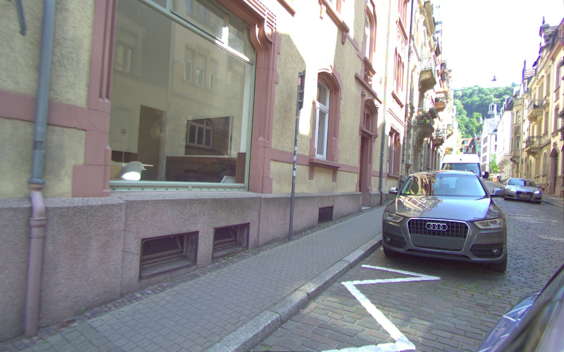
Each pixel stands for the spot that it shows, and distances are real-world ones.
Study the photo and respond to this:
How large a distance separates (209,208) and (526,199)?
22.4 m

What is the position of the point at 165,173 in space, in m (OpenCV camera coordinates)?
(-3.39, 0.03, 8.76)

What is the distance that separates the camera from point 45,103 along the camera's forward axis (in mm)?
2464

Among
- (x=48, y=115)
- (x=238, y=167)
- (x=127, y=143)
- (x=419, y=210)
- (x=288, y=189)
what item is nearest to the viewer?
(x=48, y=115)

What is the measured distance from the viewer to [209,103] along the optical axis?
25.9ft

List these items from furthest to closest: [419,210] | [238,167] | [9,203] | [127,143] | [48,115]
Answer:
[127,143]
[238,167]
[419,210]
[48,115]
[9,203]

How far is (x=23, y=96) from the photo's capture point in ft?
7.88

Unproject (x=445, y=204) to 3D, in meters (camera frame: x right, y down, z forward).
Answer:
(2.61, 0.48, 4.55)

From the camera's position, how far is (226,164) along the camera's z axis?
23.1 ft

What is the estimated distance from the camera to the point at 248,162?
5376mm

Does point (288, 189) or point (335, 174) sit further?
point (335, 174)

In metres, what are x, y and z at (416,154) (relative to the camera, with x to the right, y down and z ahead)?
(9.94, -1.26, 20.98)

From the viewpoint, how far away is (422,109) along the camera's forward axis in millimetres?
21203

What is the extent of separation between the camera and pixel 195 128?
8057 mm

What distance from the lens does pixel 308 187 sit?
6.78 m

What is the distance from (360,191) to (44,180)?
9.96 m

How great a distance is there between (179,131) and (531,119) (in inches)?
1689

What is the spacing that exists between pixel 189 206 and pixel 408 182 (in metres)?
4.42

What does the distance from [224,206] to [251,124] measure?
175 centimetres

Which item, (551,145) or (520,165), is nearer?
(551,145)

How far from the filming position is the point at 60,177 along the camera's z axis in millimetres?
2662

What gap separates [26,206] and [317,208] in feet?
18.0

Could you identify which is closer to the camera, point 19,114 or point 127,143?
point 19,114
